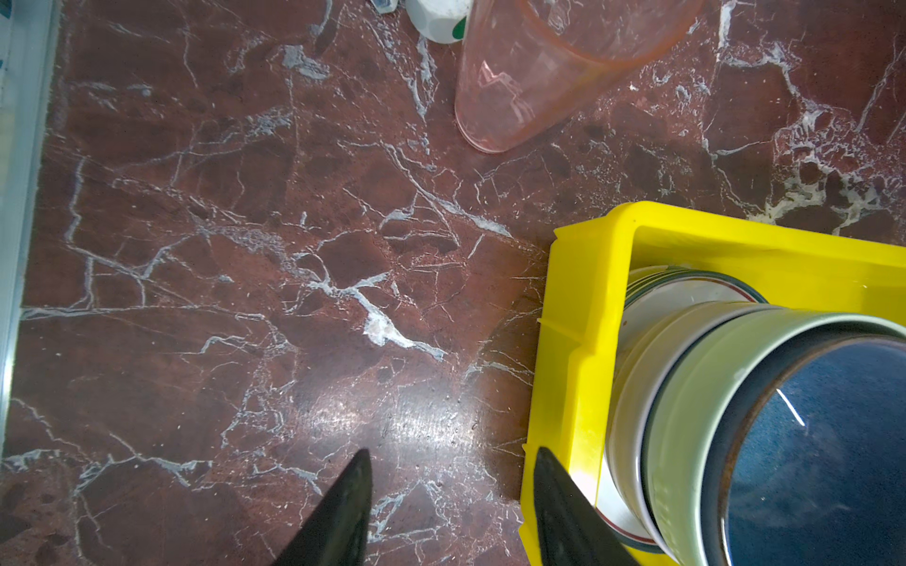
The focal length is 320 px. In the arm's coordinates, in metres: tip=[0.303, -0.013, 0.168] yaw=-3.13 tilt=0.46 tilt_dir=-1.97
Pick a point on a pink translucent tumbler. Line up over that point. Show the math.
Pink translucent tumbler: pixel (545, 52)
Going straight down, the gripper lands at: (410, 342)
Gap right in the image ≈ 0.038 m
Gap up in the image ≈ 0.126 m
Image right, in the arm's axes = (cos(yaw), sin(yaw)) = (cos(-3.13), sin(-3.13)) = (-1.000, -0.012)
Image up, in the arm's axes = (-sin(yaw), cos(yaw)) = (0.012, -1.000)
Move = gap right × image right + gap up × image up = 0.038 × (-1.000, -0.012) + 0.126 × (0.012, -1.000) = (-0.036, -0.126) m
New position = tip + move = (0.303, -0.013) + (-0.036, -0.126) = (0.267, -0.139) m
Length of the move = √((-0.036)² + (-0.126)²) = 0.131 m
Lined up before moving (within 0.02 m)? 0.131 ≥ 0.02, so no
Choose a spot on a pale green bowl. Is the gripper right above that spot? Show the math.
Pale green bowl: pixel (718, 362)
Going straight down, the gripper lands at: (410, 342)
Gap right in the image ≈ 0.136 m
Gap up in the image ≈ 0.012 m (measured in the arm's xy plane; from this camera angle, the point appears below the landing spot)
Image right, in the arm's axes = (cos(yaw), sin(yaw)) = (cos(-3.13), sin(-3.13)) = (-1.000, -0.012)
Image up, in the arm's axes = (-sin(yaw), cos(yaw)) = (0.012, -1.000)
Move = gap right × image right + gap up × image up = 0.136 × (-1.000, -0.012) + 0.012 × (0.012, -1.000) = (-0.136, -0.014) m
New position = tip + move = (0.303, -0.013) + (-0.136, -0.014) = (0.167, -0.027) m
Length of the move = √((-0.136)² + (-0.014)²) = 0.137 m
Lined up (within 0.02 m)? 0.137 ≥ 0.02, so no
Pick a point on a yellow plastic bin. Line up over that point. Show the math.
Yellow plastic bin: pixel (640, 234)
Going straight down, the gripper lands at: (410, 342)
Gap right in the image ≈ 0.123 m
Gap up in the image ≈ 0.072 m
Image right, in the arm's axes = (cos(yaw), sin(yaw)) = (cos(-3.13), sin(-3.13)) = (-1.000, -0.012)
Image up, in the arm's axes = (-sin(yaw), cos(yaw)) = (0.012, -1.000)
Move = gap right × image right + gap up × image up = 0.123 × (-1.000, -0.012) + 0.072 × (0.012, -1.000) = (-0.122, -0.073) m
New position = tip + move = (0.303, -0.013) + (-0.122, -0.073) = (0.181, -0.086) m
Length of the move = √((-0.122)² + (-0.073)²) = 0.142 m
Lined up before moving (within 0.02 m)? 0.142 ≥ 0.02, so no
